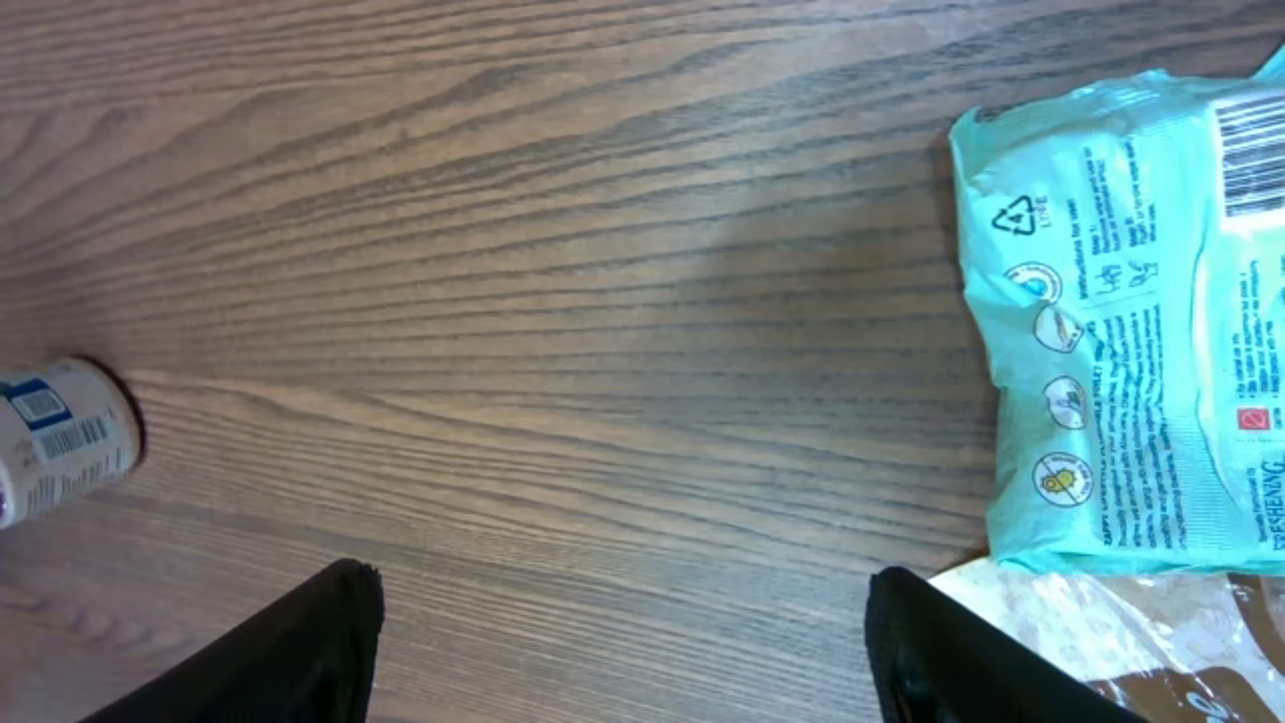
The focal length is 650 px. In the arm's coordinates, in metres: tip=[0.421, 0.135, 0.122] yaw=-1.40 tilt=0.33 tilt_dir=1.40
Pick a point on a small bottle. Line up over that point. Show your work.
Small bottle: pixel (69, 422)
Where the gripper would land: (759, 349)
Offset right in the picture ~ -0.303 m
Offset up in the picture ~ -0.058 m
Picture right, in the arm's axes = (cos(yaw), sin(yaw)) = (cos(-1.40), sin(-1.40)) = (0.170, -0.985)
Picture up, in the arm's axes = (-sin(yaw), cos(yaw)) = (0.985, 0.170)
Move = offset right * picture right + offset up * picture up = -0.303 * (0.170, -0.985) + (-0.058) * (0.985, 0.170) = (-0.109, 0.289) m
Target = tip + move = (0.421, 0.135) + (-0.109, 0.289) = (0.312, 0.424) m
Length of the move = sqrt((-0.109)**2 + 0.289**2) = 0.309 m
Lined up already (within 0.02 m)? 0.309 >= 0.02, so no
